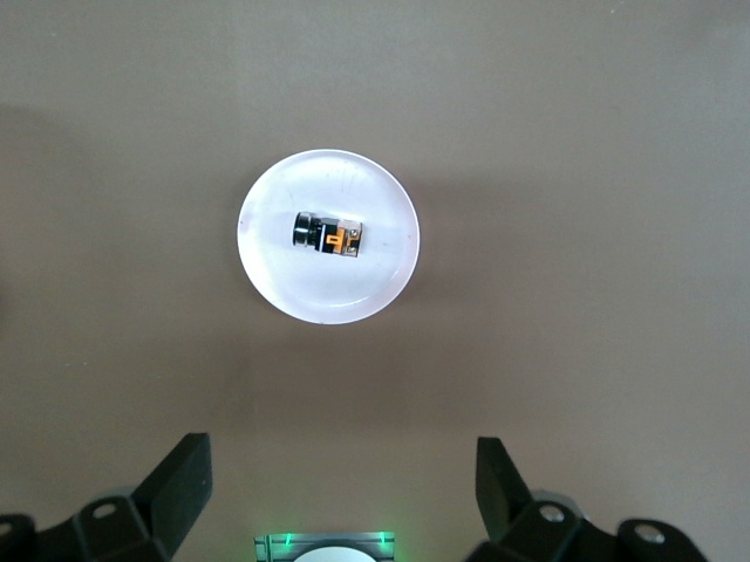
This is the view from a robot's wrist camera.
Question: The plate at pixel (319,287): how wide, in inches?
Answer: 7.3 inches

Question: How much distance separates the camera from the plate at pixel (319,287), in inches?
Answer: 19.7 inches

